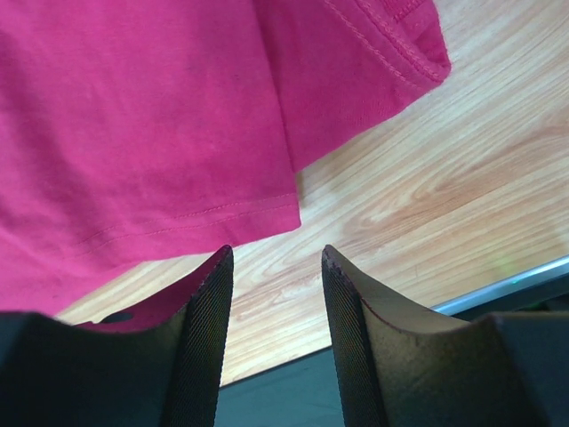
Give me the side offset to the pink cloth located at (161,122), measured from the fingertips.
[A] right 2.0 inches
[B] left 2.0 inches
B
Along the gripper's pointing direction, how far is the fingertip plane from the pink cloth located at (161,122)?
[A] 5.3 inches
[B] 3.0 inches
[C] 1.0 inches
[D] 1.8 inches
D
